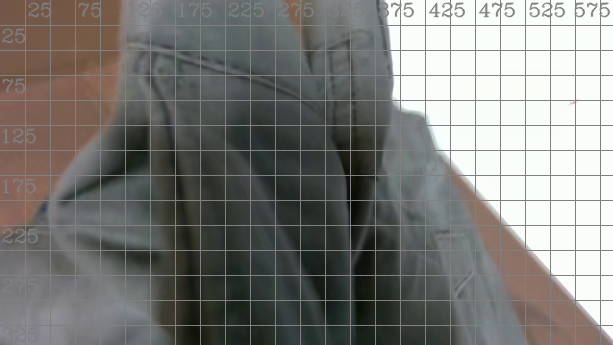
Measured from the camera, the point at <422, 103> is 49 cm away.
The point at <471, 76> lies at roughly 42 cm from the camera.
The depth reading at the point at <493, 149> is 44 cm.
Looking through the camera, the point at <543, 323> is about 42 cm away.
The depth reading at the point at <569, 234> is 42 cm.
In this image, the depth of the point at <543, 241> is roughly 45 cm.
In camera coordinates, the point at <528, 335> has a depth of 40 cm.
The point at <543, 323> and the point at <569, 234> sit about 12 cm from each other.
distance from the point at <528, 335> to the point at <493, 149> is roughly 24 cm
